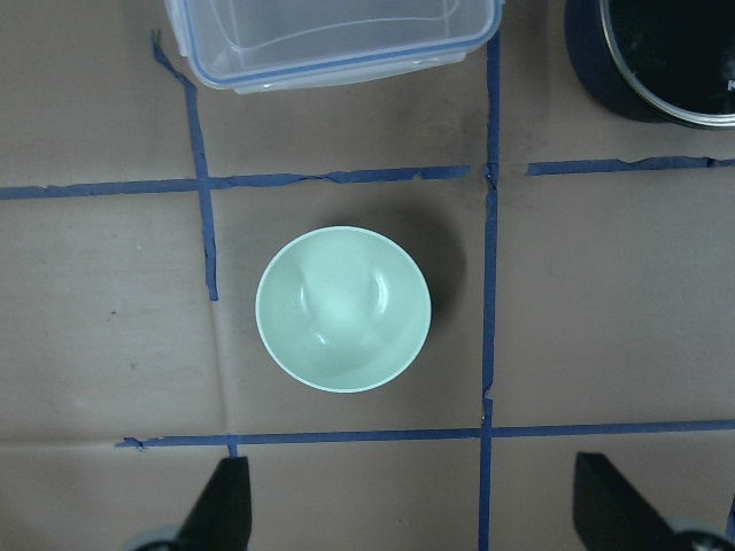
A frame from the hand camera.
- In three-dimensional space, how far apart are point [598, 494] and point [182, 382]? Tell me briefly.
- I'd say 0.42 metres.
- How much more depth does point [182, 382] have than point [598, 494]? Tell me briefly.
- Approximately 0.36 metres.
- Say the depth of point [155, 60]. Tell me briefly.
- About 0.42 metres.
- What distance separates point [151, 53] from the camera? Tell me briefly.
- Around 0.41 metres.
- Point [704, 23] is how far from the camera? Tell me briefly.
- I'd estimate 0.38 metres.
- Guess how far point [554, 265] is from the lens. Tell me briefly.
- Depth: 0.45 metres.
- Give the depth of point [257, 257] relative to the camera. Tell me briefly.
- Somewhere near 0.45 metres.
